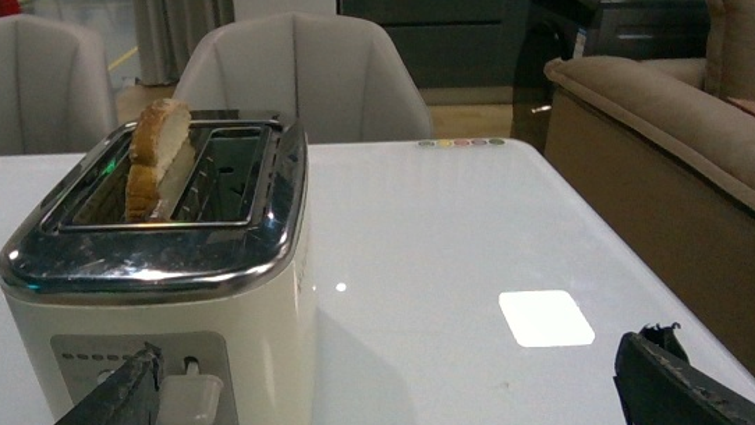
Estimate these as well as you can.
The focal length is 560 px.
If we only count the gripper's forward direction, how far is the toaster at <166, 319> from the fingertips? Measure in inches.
4.7 in
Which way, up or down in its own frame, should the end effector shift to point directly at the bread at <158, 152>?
down
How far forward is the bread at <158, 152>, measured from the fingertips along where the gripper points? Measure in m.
0.229 m
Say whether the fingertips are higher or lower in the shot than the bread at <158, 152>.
lower
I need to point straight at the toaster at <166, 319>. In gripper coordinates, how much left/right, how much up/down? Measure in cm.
left by 7.8 cm, then down by 9.2 cm
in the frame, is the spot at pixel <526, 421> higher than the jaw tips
no
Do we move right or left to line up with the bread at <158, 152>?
left
